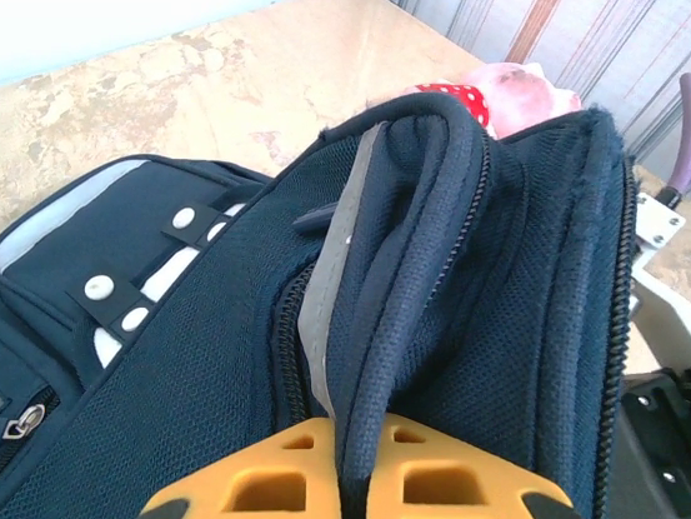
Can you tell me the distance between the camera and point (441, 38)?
72.4cm

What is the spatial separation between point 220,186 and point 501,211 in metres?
0.272

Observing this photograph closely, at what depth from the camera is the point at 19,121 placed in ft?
1.461

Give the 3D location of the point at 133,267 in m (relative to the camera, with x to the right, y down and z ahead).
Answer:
(-0.127, 0.005, 0.292)

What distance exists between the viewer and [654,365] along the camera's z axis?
0.441m

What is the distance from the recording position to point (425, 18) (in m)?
0.778

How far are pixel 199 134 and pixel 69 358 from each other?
288 millimetres

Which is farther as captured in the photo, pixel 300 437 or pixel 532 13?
pixel 532 13

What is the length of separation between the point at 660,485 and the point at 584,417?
3.79 inches

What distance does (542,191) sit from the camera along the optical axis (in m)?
0.092

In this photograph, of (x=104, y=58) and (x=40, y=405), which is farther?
(x=104, y=58)

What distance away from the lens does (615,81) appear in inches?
25.43

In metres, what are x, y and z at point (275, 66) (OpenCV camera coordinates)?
(-0.083, -0.229, 0.584)

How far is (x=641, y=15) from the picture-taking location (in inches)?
23.34

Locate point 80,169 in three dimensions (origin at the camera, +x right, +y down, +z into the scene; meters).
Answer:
(-0.233, -0.079, 0.429)

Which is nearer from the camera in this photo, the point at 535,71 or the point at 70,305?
the point at 70,305

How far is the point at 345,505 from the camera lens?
0.220ft

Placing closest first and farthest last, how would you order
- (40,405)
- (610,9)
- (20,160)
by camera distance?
(40,405) < (20,160) < (610,9)

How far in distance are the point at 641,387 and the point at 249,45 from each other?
578mm

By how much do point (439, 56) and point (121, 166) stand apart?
501 millimetres

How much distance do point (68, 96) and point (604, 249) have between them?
0.528 metres

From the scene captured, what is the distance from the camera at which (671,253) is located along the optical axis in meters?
0.547

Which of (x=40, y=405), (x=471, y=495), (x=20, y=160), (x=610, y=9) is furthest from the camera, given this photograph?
(x=610, y=9)
